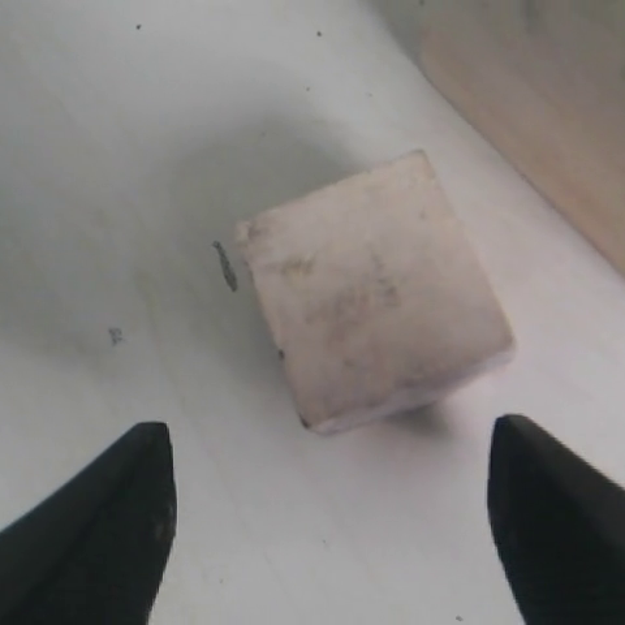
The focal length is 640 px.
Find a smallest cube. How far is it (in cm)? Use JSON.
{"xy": [384, 315], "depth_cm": 10.9}
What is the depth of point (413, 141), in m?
0.16
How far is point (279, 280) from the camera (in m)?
0.11
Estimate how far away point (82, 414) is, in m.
0.15
